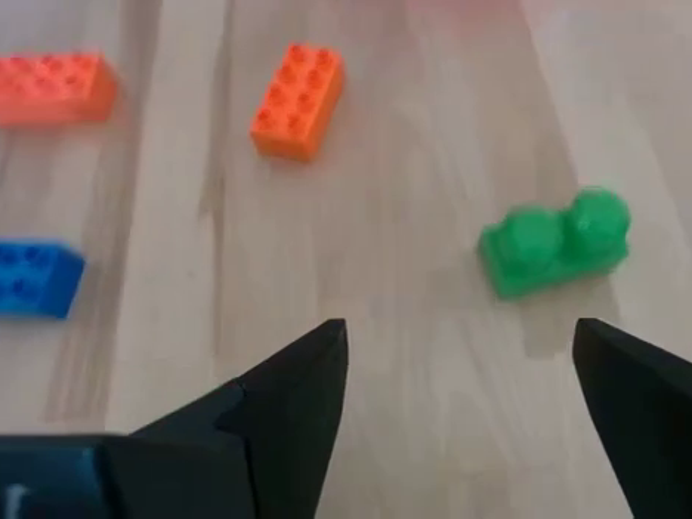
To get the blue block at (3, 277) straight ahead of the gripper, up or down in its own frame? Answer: Down
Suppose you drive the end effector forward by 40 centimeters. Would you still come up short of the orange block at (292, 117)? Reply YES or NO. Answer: NO
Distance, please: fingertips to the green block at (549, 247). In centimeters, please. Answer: 10.2 centimeters
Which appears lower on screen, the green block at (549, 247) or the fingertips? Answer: The fingertips
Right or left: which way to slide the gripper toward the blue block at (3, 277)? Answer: Left
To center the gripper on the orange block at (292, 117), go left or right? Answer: Left
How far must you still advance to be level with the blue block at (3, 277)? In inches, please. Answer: 3.7 inches
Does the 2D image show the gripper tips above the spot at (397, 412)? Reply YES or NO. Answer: YES
